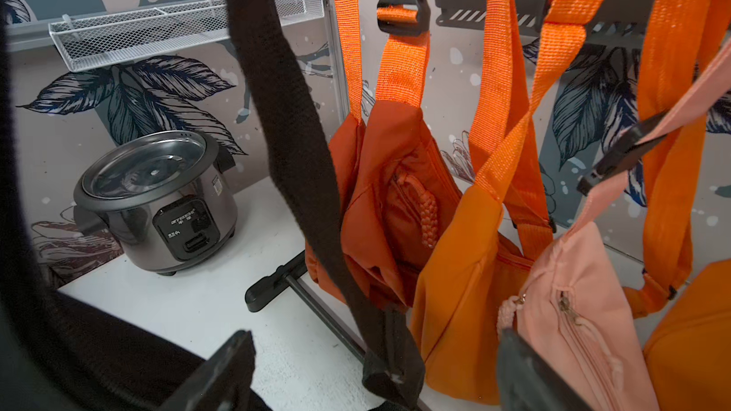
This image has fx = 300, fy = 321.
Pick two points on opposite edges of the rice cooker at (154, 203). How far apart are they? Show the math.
Actual span ≈ 23.3 cm
Edges: (151, 134), (158, 273)
Span in the image = √((158 - 151)² + (273 - 134)²) = 139 px
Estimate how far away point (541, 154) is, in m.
0.575
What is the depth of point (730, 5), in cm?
14.0
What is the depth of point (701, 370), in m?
0.220
